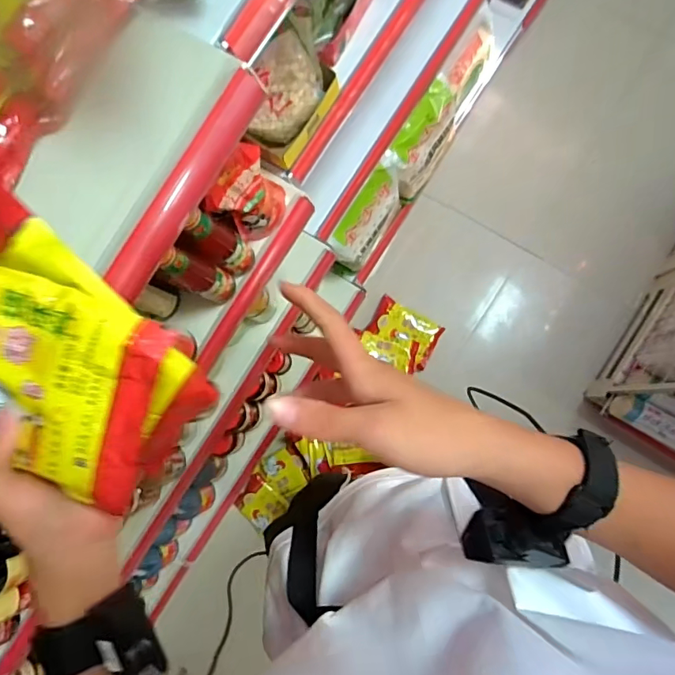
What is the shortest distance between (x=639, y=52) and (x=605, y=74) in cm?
11.3

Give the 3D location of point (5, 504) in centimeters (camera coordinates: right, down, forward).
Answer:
(-22.4, 11.2, 32.4)

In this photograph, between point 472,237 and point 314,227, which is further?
point 472,237

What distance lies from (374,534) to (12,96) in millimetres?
543

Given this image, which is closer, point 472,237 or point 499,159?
point 472,237

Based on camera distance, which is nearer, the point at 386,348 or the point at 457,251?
the point at 386,348

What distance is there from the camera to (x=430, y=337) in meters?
1.49

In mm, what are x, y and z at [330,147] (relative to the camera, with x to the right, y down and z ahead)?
(-16, -453, 1149)

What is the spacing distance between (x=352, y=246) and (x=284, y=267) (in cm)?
25.5

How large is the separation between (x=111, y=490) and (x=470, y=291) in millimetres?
1436

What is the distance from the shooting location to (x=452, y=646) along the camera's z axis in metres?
0.31

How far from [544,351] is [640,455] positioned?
385 mm

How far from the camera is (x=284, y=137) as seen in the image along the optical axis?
762mm

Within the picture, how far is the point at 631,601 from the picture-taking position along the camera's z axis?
1.205 ft

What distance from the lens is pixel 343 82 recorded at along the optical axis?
79.1cm

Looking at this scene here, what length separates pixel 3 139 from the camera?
0.45 metres

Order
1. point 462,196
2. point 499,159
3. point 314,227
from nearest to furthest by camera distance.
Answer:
point 314,227
point 499,159
point 462,196

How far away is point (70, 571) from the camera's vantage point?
1.140ft

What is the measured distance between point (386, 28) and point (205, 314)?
0.57 metres

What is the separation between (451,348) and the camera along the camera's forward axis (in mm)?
1670

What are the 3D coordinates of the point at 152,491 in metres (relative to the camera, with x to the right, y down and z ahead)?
(-0.382, 0.318, 0.998)

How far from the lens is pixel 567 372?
144.2 cm

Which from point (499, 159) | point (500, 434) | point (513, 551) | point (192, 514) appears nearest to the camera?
point (500, 434)
